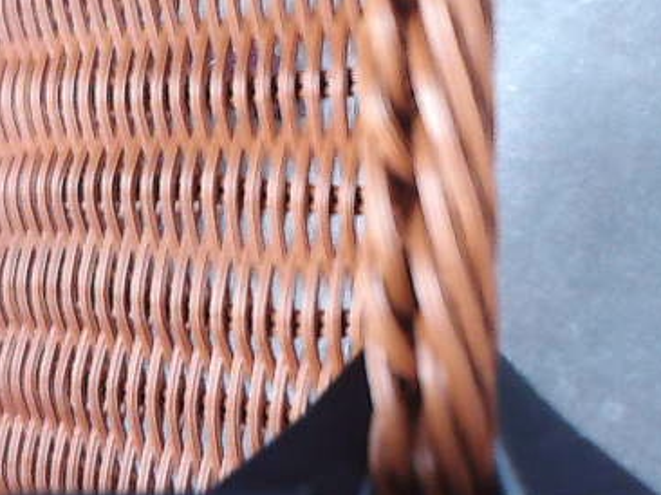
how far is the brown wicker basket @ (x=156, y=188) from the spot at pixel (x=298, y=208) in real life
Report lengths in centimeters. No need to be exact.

4 centimeters

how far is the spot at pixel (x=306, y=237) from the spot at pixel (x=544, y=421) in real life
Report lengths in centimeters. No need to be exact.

9 centimeters

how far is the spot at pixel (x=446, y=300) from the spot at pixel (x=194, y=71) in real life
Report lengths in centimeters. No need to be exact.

13 centimeters

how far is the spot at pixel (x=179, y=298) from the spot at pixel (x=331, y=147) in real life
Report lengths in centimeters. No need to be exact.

5 centimeters

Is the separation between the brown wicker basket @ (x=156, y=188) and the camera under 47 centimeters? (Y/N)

Y

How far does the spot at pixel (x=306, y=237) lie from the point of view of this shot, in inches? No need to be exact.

7 inches

